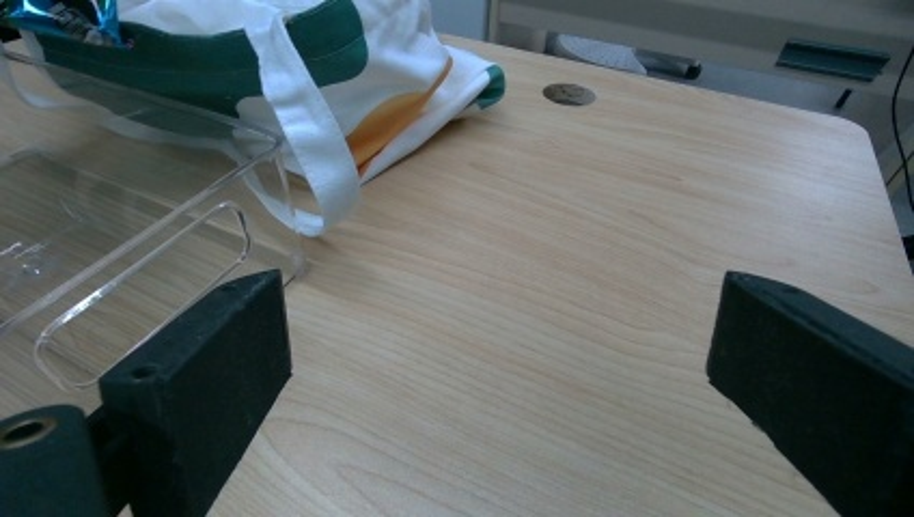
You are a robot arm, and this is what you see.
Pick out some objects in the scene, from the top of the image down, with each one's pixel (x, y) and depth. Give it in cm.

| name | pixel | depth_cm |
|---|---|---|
| white green tote bag | [352, 89] | 28.1 |
| clear acrylic container | [119, 210] | 29.0 |

